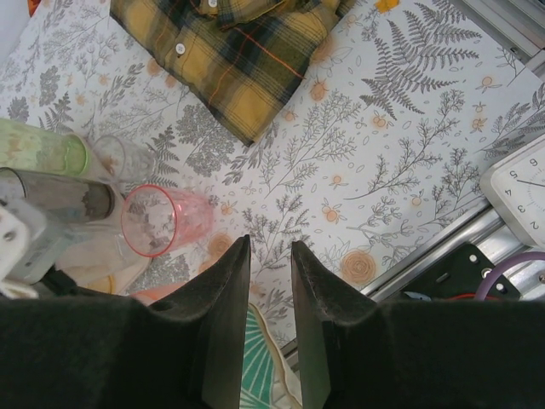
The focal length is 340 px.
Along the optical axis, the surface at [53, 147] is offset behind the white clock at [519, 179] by 7.3 inches.
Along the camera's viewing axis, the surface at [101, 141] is 20.8 inches out.
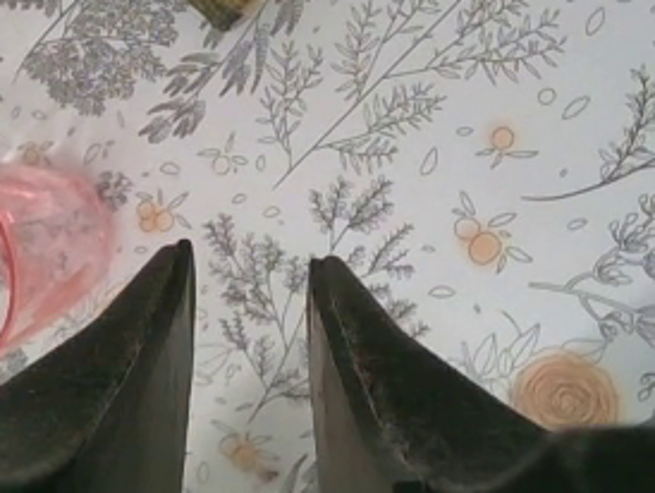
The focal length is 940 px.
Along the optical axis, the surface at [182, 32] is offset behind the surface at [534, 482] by 13.6 inches.
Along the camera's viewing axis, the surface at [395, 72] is 14.4 inches out.
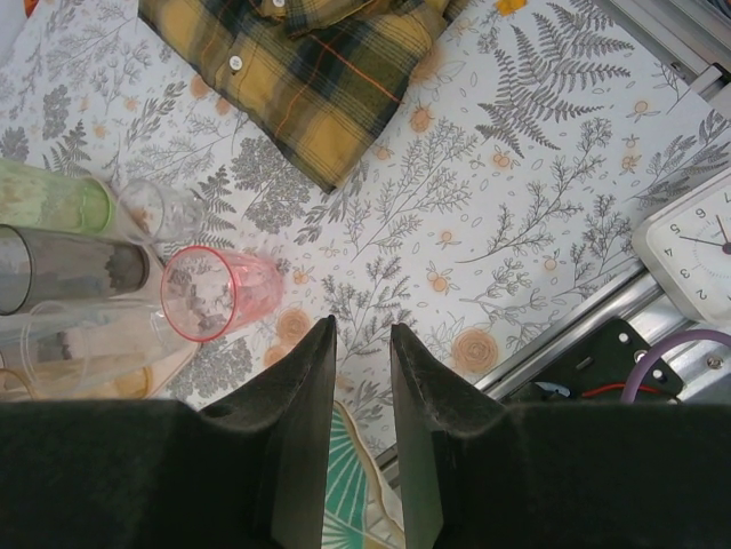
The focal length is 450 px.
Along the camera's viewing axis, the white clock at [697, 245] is 11.9 inches out.
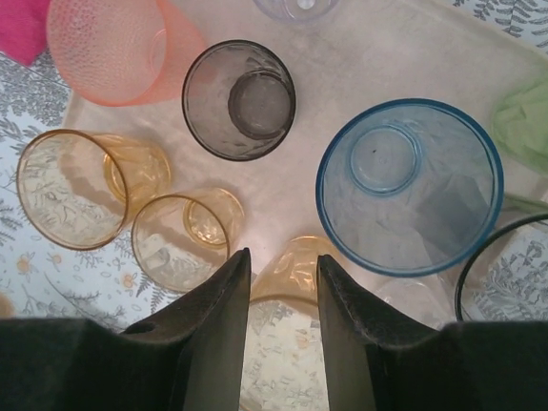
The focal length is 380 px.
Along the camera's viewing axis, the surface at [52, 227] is 10.7 inches out.
